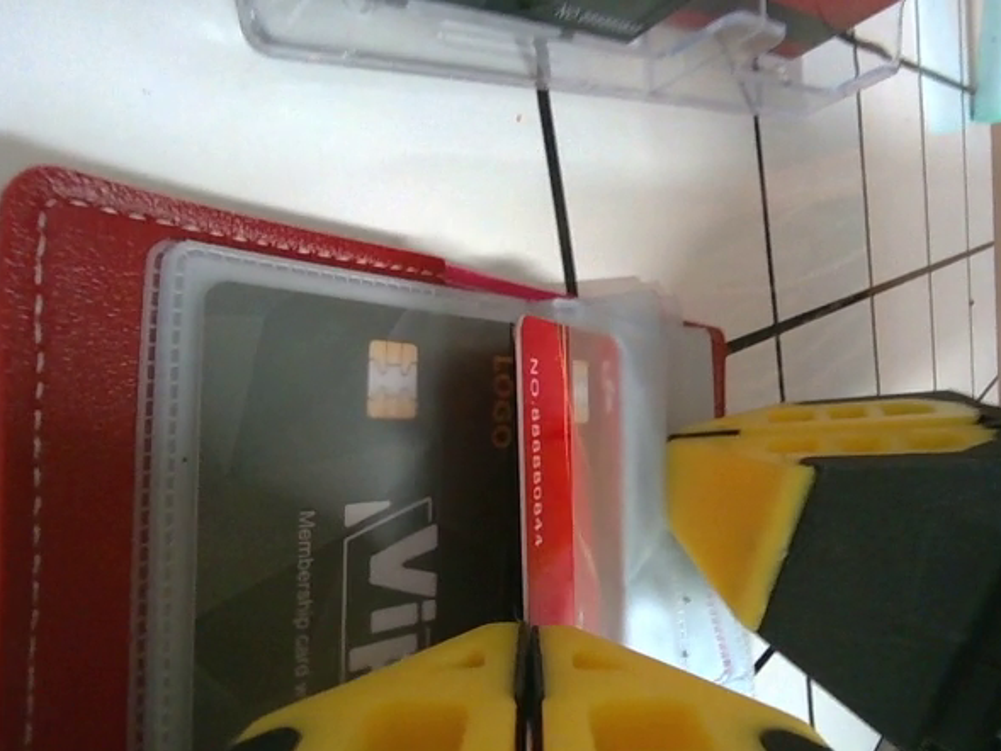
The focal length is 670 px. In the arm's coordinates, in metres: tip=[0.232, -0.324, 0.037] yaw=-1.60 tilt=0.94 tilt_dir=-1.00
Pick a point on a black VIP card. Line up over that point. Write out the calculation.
Black VIP card: at (359, 542)
Where the gripper would land: (460, 634)
Gap right in the image ≈ -0.016 m
Gap up in the image ≈ 0.017 m
Image right, in the arm's axes = (cos(yaw), sin(yaw)) = (cos(-1.60), sin(-1.60)) = (-0.029, -1.000)
Image up, in the arm's axes = (-sin(yaw), cos(yaw)) = (1.000, -0.029)
Move = gap right · image right + gap up · image up = -0.016 · (-0.029, -1.000) + 0.017 · (1.000, -0.029) = (0.017, 0.016) m
Target = tip + move = (0.232, -0.324) + (0.017, 0.016) = (0.249, -0.308) m
Length of the move = √(0.017² + 0.016²) = 0.023 m
Already lined up (within 0.02 m)? 0.023 ≥ 0.02, so no
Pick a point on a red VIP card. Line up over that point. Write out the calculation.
Red VIP card: at (570, 420)
Where the gripper would land: (460, 634)
Gap right in the image ≈ 0.016 m
Gap up in the image ≈ 0.033 m
Image right, in the arm's axes = (cos(yaw), sin(yaw)) = (cos(-1.60), sin(-1.60)) = (-0.029, -1.000)
Image up, in the arm's axes = (-sin(yaw), cos(yaw)) = (1.000, -0.029)
Move = gap right · image right + gap up · image up = 0.016 · (-0.029, -1.000) + 0.033 · (1.000, -0.029) = (0.033, -0.017) m
Target = tip + move = (0.232, -0.324) + (0.033, -0.017) = (0.265, -0.341) m
Length of the move = √(0.033² + (-0.017)²) = 0.037 m
Already lined up (within 0.02 m)? 0.037 ≥ 0.02, so no
